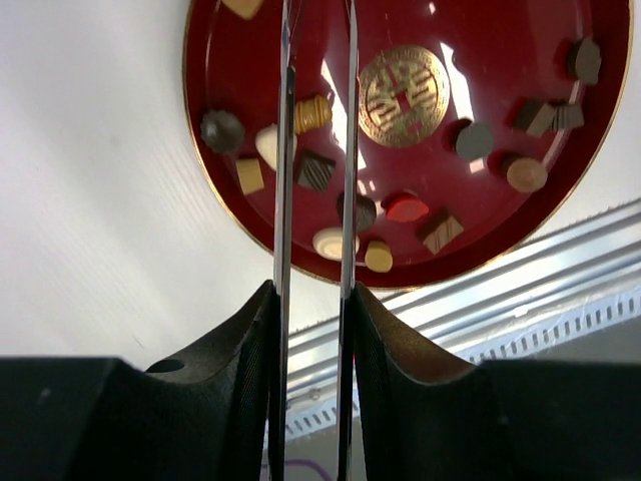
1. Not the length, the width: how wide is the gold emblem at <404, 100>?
~6.6 centimeters
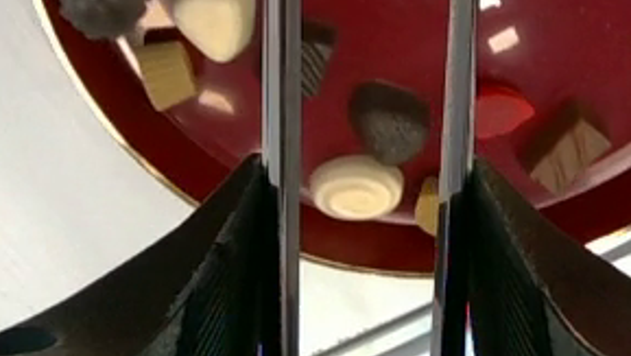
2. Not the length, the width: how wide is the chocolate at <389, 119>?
~3.1 centimeters
